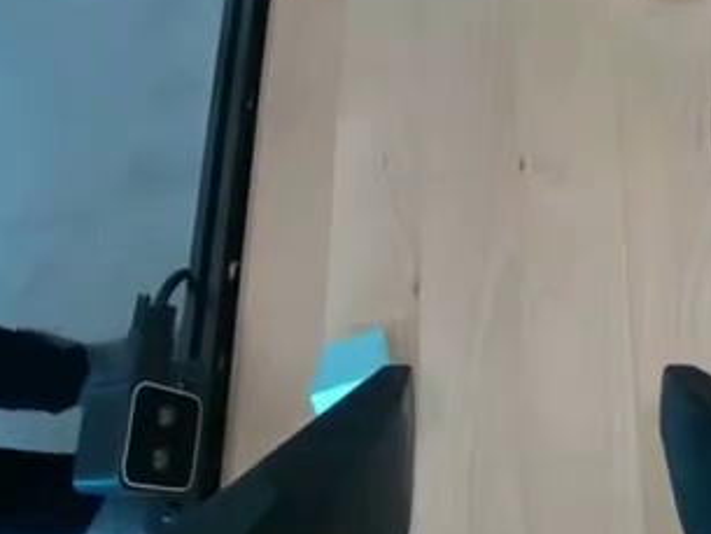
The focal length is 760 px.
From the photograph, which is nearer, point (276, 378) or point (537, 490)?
point (537, 490)

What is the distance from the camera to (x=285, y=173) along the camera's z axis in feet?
1.351

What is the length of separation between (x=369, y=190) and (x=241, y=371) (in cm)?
11.1

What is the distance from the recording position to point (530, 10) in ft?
1.260

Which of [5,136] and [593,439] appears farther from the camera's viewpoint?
[5,136]

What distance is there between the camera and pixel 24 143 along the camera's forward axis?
4.733ft

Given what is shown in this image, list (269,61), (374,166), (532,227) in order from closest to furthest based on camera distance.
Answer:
1. (532,227)
2. (374,166)
3. (269,61)

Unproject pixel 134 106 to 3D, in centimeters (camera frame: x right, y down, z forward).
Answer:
(-37.0, -27.5, 134.9)

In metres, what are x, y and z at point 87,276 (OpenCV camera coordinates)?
(-0.419, 0.015, 1.269)

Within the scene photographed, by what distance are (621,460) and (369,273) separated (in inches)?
5.80

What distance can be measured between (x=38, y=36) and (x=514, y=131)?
1.391 meters

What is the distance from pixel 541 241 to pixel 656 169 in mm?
62

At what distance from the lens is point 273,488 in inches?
2.75

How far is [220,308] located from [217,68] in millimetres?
148

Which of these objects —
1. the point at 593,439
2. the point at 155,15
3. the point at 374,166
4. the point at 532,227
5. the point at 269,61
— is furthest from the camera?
the point at 155,15

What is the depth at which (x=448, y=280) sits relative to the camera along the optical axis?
1.160ft

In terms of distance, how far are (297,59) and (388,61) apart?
2.23 inches

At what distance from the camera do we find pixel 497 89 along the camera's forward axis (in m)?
0.376

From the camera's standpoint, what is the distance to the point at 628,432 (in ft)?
0.984

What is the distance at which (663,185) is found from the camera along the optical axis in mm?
327

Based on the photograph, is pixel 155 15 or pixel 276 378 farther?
pixel 155 15

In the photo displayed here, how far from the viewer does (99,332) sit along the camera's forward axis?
121.7 cm

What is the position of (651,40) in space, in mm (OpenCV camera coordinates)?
(145, -111, 352)
